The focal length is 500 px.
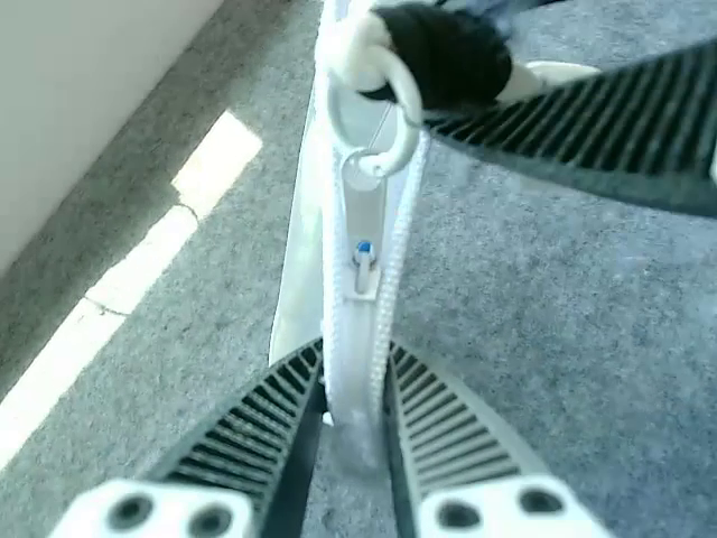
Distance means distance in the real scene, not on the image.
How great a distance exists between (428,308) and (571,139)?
20.8 centimetres

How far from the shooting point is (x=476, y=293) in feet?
0.905

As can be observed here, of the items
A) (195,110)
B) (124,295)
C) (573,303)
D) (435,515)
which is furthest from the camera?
(195,110)

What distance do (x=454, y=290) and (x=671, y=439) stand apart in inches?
4.72

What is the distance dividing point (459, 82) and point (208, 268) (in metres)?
0.290

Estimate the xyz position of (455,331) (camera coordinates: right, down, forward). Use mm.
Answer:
(52, 33, 271)

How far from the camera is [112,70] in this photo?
443 mm

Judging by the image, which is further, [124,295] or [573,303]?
[124,295]

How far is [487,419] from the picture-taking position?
0.302 ft

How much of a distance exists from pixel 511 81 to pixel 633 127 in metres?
0.032

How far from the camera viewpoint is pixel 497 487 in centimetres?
7.5

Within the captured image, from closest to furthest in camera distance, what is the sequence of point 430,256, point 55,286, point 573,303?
point 573,303
point 430,256
point 55,286

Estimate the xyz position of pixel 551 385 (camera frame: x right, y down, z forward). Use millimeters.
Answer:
(93, 56, 244)

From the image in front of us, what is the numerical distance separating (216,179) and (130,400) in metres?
0.170

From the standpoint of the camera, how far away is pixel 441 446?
0.286 feet

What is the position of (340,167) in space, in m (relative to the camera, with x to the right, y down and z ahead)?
(-0.004, -0.019, 0.096)

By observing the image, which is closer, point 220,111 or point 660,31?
point 660,31

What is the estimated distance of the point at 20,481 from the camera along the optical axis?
1.079 ft

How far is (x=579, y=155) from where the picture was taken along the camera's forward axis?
76 millimetres

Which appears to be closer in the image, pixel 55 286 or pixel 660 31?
pixel 660 31

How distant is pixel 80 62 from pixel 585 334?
17.09 inches

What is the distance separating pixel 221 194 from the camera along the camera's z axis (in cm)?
38.0

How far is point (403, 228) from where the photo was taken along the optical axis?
4.05 inches
